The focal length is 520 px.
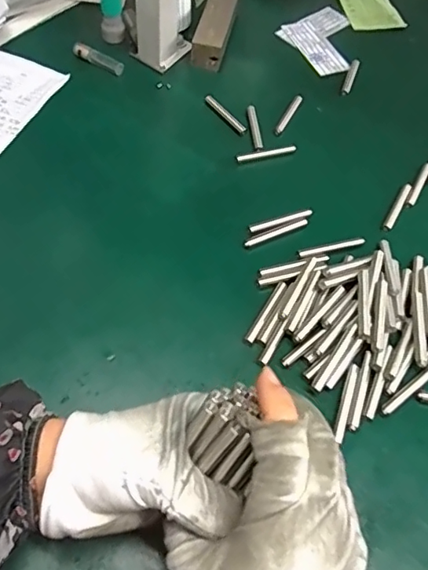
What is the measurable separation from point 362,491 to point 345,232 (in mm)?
200

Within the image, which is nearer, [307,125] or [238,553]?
[238,553]

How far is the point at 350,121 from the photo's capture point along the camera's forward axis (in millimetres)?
512

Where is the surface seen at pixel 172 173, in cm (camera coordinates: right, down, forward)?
(-3.8, -10.1, 46.7)

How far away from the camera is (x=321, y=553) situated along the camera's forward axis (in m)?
0.228

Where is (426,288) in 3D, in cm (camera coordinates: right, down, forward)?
(16.4, 0.2, 40.8)

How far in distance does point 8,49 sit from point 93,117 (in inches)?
5.69

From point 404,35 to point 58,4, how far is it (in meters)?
0.410

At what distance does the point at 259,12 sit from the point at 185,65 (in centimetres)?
14.3

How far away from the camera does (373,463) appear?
34.2cm

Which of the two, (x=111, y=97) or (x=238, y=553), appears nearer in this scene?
(x=238, y=553)

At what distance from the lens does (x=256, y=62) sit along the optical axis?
0.563m

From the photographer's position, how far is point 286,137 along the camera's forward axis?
49.6 centimetres

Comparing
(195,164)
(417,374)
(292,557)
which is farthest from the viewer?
(195,164)

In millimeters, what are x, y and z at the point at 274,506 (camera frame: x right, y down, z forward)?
(25, 91, 226)

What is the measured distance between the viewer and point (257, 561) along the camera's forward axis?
0.221 meters

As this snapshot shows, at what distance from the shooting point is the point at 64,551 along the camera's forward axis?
0.304 meters

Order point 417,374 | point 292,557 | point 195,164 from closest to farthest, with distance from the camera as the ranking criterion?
point 292,557, point 417,374, point 195,164

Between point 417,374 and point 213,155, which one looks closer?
point 417,374

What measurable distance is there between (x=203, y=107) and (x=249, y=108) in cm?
4.6

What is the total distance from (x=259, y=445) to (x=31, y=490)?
0.118m

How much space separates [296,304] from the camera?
387 millimetres

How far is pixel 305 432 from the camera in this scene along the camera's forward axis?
0.781 feet
